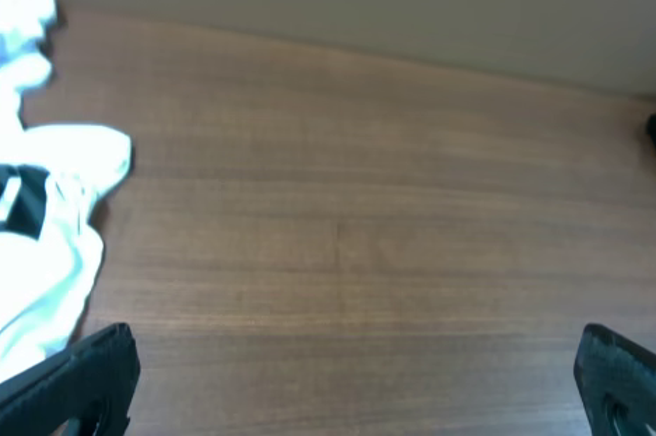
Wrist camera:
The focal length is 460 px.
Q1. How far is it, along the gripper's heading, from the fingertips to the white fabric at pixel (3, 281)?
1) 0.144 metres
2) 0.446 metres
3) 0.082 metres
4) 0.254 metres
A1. 1

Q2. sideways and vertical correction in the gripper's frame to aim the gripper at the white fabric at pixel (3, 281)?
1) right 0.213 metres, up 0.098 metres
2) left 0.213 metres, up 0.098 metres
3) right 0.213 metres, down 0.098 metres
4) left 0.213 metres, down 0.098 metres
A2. 4

